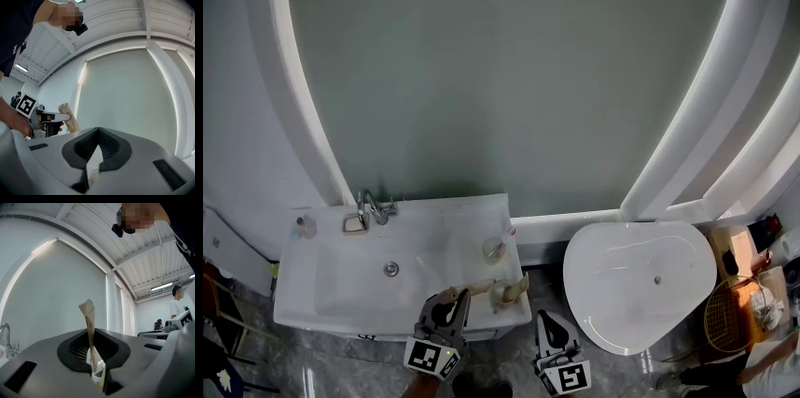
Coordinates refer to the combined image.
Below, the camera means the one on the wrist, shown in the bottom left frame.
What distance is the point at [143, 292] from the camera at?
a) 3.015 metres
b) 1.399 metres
a
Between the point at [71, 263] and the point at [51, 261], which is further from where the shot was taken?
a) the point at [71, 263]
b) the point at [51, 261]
a
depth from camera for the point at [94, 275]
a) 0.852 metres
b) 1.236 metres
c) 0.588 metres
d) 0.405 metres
b
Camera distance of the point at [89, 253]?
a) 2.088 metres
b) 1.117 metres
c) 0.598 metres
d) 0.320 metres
b
